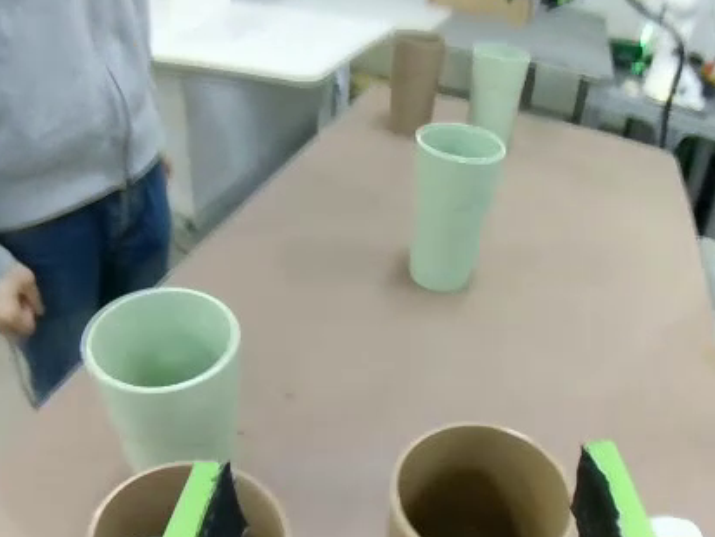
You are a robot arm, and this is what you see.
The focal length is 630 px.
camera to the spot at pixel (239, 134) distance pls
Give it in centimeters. Estimated at 253.2 centimeters.
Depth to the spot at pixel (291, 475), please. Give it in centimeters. Roughly 45.7 centimeters.
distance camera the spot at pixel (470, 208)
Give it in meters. Close to 0.601 meters.
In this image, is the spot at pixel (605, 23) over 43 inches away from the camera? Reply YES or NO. YES
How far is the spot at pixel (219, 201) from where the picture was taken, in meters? Close to 2.560 meters.
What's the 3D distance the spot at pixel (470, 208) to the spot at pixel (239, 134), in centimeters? Estimated: 208.0 centimeters.
